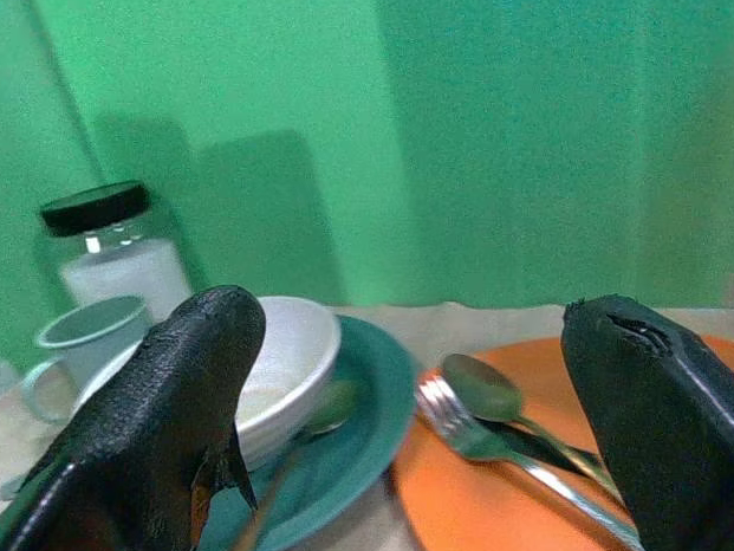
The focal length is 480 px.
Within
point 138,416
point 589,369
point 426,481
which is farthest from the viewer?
point 426,481

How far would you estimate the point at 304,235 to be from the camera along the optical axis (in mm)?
450

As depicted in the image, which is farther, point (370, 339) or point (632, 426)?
point (370, 339)

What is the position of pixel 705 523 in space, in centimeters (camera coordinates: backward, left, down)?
(-6.3, -4.5, 3.3)

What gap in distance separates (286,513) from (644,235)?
30.3cm

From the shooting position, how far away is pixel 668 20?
0.29 meters

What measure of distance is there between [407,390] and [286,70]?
0.892 feet

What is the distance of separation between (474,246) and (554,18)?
17.1 cm

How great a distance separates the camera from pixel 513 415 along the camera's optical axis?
0.27 meters

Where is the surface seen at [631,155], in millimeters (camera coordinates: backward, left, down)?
(-329, -183, -83)

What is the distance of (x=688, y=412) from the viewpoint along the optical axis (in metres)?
0.07

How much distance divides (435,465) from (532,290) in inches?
7.39

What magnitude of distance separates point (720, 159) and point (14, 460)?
0.53m

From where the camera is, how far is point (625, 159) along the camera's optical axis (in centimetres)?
33.1

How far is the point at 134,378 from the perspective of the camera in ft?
0.22

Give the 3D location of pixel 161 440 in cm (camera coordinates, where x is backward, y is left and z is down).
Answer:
(-6.2, 2.6, 2.1)

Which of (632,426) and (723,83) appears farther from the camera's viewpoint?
(723,83)

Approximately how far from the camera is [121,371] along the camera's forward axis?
0.222ft

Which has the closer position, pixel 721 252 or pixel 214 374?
pixel 214 374

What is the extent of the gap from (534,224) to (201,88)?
307 mm

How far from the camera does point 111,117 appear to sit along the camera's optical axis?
466 mm

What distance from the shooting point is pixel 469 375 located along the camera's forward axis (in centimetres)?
30.0

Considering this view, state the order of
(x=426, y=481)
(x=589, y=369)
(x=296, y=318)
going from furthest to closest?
(x=296, y=318), (x=426, y=481), (x=589, y=369)
